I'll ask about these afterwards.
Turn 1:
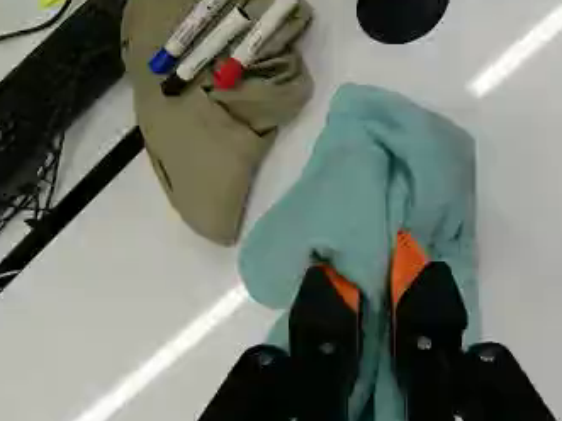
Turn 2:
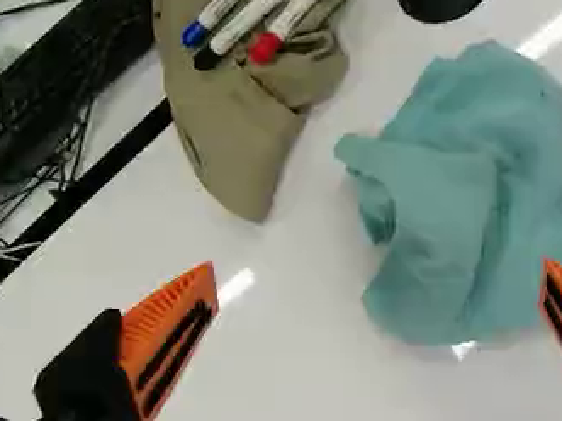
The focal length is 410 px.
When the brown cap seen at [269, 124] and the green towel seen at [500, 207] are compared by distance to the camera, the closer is the green towel.
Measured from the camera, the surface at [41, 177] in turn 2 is 54.2cm away.
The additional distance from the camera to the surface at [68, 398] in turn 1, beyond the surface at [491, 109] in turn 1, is 18.1cm.
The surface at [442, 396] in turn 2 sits 29.9cm from the camera.
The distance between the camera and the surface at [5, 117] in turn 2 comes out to 55.4cm.
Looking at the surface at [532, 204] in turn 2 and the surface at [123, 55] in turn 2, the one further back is the surface at [123, 55] in turn 2.
